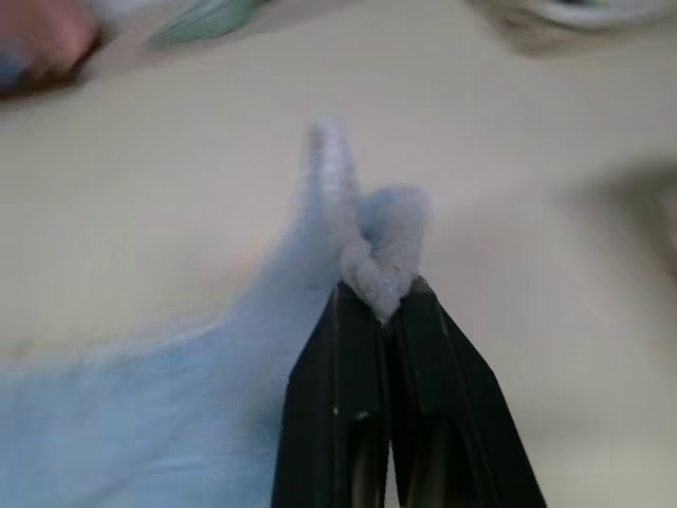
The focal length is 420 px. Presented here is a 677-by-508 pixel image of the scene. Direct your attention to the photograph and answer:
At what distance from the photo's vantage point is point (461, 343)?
69mm

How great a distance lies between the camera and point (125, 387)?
0.639 feet

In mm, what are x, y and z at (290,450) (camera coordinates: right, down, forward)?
(-6, 27, 58)

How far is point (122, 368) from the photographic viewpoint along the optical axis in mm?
206

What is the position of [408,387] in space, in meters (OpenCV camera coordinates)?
(0.012, 0.020, 0.064)

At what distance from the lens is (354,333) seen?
68 millimetres

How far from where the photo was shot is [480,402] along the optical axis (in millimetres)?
62

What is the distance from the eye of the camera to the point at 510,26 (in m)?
0.30

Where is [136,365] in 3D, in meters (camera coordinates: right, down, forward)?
(-0.095, 0.054, 0.201)

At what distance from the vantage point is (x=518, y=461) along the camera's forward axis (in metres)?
0.06

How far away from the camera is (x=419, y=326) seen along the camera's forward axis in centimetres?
7.0

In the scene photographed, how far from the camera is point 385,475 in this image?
0.06 meters
